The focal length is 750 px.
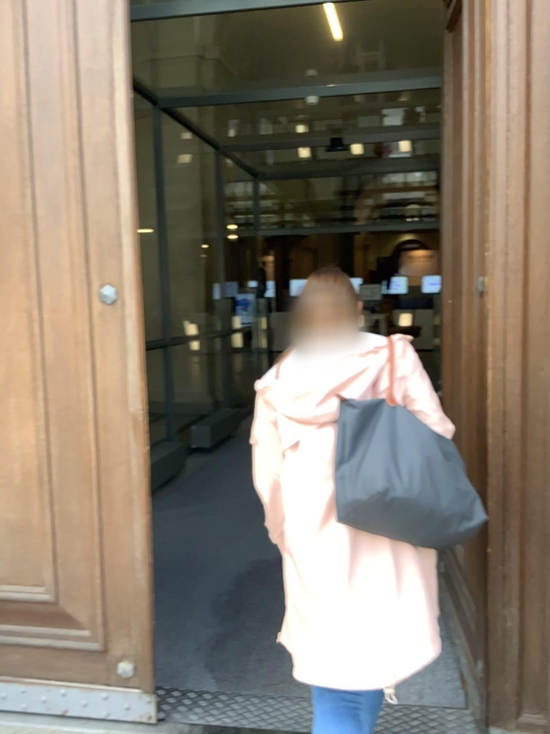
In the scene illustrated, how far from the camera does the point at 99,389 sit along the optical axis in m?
2.47

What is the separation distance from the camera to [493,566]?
2.26 metres

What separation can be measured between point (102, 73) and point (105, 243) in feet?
1.72

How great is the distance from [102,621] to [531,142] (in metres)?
2.05

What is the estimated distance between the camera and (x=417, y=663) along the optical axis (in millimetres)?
1691

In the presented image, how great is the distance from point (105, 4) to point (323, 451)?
1.57 meters

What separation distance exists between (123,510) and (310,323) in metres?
0.94

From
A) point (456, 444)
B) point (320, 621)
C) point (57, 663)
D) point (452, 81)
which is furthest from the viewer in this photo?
point (452, 81)

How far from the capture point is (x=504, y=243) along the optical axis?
7.07 ft

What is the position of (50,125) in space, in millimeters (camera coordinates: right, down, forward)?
(-721, -775, 2424)

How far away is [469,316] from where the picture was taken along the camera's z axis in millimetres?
2362

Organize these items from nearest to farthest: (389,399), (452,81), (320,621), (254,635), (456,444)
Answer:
(320,621)
(389,399)
(456,444)
(452,81)
(254,635)

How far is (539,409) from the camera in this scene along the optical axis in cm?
218

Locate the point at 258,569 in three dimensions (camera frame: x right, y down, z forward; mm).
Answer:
(-92, 1124, 4125)

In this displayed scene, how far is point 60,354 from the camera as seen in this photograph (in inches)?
98.0

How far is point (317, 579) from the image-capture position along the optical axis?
5.75 feet

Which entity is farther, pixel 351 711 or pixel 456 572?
pixel 456 572

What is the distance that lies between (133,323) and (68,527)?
0.74m

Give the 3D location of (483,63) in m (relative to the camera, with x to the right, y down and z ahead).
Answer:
(0.60, -0.88, 2.16)

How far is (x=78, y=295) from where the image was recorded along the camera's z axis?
2.46 m

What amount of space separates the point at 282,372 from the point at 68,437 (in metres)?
0.94

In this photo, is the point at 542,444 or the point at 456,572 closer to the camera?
the point at 542,444

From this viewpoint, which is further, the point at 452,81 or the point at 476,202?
the point at 452,81
